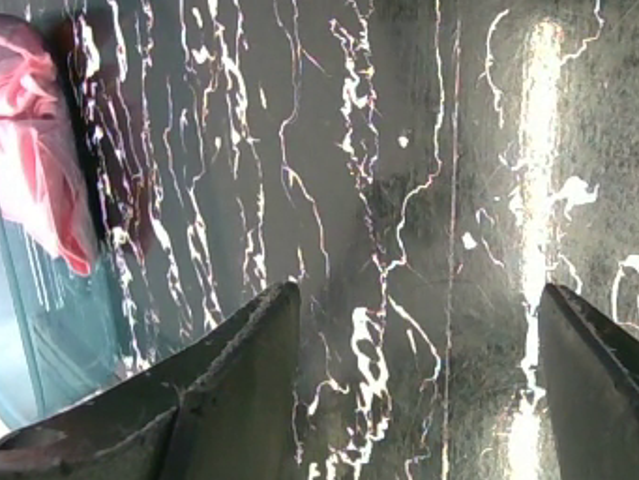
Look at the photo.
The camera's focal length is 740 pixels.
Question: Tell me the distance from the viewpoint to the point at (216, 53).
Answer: Approx. 39.6 cm.

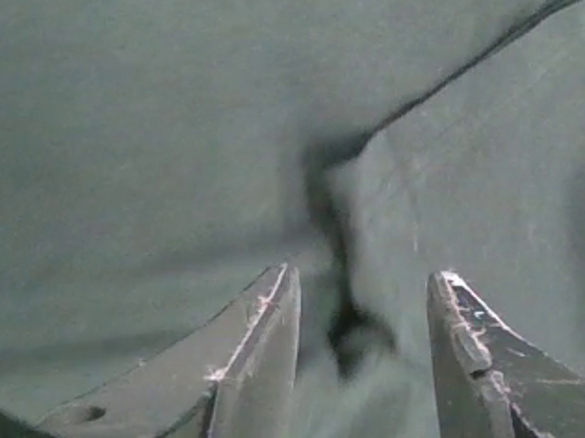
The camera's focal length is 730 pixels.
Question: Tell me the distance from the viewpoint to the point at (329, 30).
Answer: Approx. 24.6 cm.

